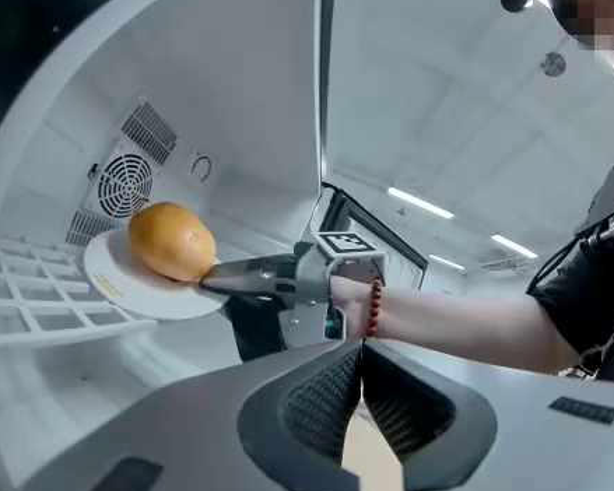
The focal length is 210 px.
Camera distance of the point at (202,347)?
About 37 centimeters
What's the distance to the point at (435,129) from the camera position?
About 238 centimeters
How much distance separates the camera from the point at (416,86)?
About 196 centimeters
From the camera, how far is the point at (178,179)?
About 33 centimeters
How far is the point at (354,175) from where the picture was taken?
About 427 centimeters
